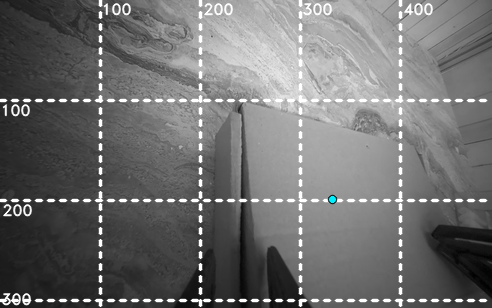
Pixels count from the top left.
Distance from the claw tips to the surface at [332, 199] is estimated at 3.7 inches.
